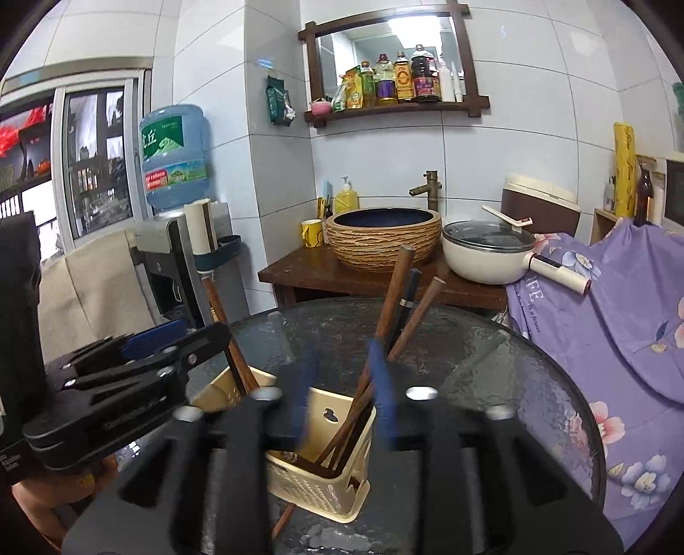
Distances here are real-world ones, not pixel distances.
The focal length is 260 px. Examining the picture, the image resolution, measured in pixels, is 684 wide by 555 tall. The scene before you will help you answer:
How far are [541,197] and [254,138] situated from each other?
37.79 inches

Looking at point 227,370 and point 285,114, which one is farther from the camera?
point 285,114

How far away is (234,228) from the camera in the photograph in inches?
37.48

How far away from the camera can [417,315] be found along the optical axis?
14.2cm

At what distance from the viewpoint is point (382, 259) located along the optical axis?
0.735 meters

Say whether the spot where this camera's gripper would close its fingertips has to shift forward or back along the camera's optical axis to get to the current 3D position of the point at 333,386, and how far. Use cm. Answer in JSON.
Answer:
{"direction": "forward", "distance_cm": 26.4}

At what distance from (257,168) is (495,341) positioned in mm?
871

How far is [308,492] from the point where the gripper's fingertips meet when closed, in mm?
139

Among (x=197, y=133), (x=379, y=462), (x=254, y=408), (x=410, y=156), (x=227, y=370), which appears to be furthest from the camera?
(x=410, y=156)

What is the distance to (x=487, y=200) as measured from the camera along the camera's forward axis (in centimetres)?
89.8

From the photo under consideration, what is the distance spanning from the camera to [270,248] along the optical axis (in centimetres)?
95.3

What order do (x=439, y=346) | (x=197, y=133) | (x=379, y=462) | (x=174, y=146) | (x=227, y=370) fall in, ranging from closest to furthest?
(x=227, y=370) → (x=379, y=462) → (x=439, y=346) → (x=174, y=146) → (x=197, y=133)

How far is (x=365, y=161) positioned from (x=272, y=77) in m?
0.531

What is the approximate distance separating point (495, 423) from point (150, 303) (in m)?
1.239

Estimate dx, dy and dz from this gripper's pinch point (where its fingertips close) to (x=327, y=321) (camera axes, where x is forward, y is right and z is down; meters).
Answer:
(0.442, -0.033, 0.063)

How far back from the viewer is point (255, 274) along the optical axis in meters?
0.995

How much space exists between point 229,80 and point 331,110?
1.417 ft

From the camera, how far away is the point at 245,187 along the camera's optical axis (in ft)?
2.801

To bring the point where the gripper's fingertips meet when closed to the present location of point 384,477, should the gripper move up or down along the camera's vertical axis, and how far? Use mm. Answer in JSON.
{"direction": "down", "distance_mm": 198}

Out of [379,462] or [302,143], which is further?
[302,143]

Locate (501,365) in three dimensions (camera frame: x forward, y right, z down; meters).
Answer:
(0.376, 0.276, 0.155)

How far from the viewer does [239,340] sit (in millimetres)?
523

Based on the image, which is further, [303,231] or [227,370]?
[303,231]

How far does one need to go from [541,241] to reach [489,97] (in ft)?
1.978

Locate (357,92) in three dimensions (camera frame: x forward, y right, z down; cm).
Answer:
(84.9, 6.0, -71.8)

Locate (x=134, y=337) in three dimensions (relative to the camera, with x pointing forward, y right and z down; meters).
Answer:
(0.136, -0.143, 0.043)

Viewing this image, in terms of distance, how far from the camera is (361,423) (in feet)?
0.554
